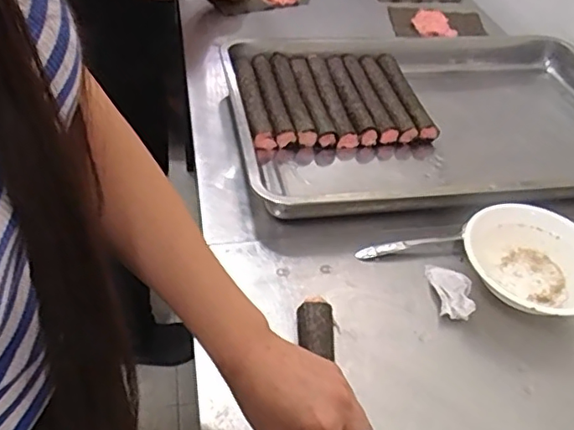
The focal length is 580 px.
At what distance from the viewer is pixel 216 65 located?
936 millimetres

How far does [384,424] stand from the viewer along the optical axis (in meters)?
0.47

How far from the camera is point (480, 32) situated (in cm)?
102.9

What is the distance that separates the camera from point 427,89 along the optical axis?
2.986 ft

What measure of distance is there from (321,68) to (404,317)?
0.45m

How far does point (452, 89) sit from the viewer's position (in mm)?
925

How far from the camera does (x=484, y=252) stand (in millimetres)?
603

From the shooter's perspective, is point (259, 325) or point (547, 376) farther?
point (547, 376)

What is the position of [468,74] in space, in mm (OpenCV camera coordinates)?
(307, -237, 964)

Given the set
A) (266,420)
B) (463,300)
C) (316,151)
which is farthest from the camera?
(316,151)

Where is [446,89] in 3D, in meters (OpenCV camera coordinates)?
(0.255, -0.202, 0.916)

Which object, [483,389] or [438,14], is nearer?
[483,389]

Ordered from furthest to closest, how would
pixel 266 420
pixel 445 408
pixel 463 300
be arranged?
pixel 463 300 > pixel 445 408 > pixel 266 420

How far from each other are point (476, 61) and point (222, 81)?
434 mm

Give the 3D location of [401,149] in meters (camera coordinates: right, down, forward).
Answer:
(0.159, -0.091, 0.792)

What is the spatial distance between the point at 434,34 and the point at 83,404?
0.89m

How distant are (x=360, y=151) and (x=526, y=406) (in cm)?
39.6

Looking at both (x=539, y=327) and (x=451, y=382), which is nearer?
(x=451, y=382)

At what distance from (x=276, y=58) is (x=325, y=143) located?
0.646ft

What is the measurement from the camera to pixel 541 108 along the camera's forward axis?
89.2cm

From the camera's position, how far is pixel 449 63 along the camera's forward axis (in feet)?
3.24

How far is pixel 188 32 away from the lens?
100.7 centimetres

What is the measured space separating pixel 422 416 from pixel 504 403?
0.08m
